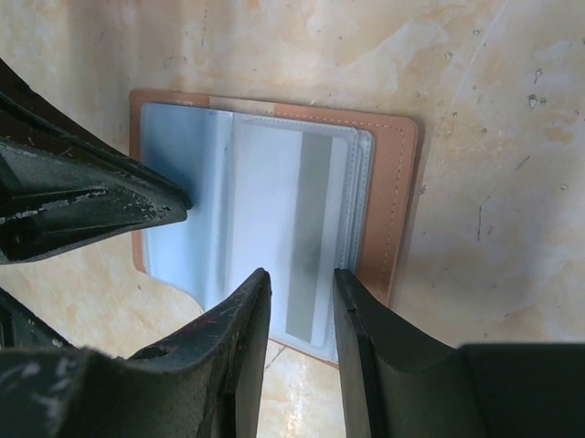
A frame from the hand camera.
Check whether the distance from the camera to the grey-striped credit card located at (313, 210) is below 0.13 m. No
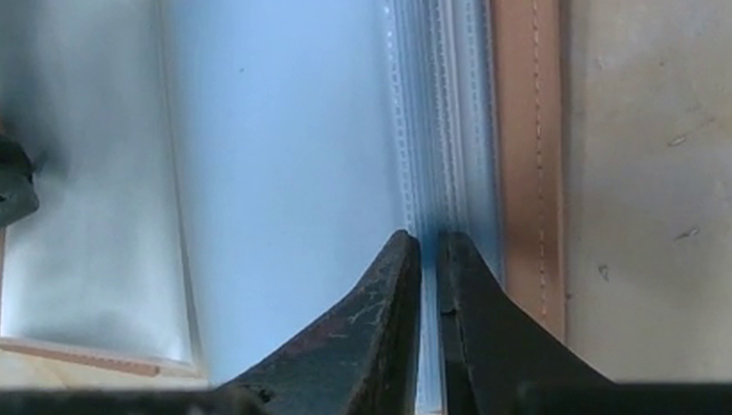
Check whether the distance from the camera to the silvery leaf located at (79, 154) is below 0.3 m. Yes
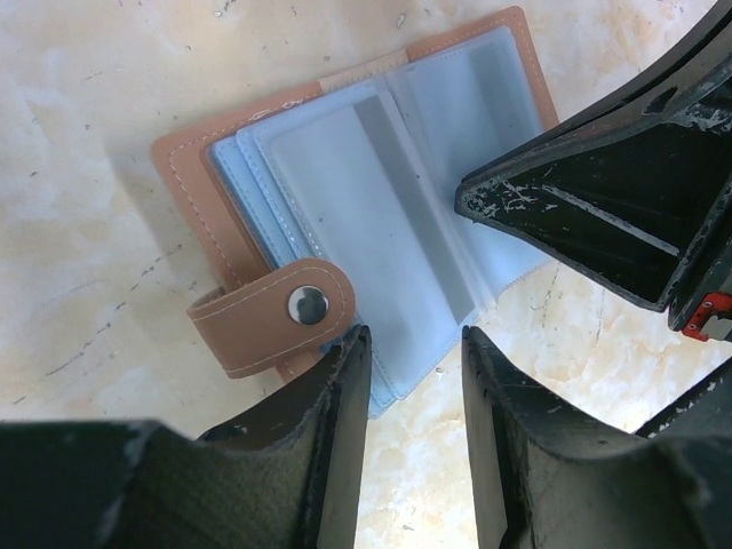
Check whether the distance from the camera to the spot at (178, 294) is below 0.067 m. No
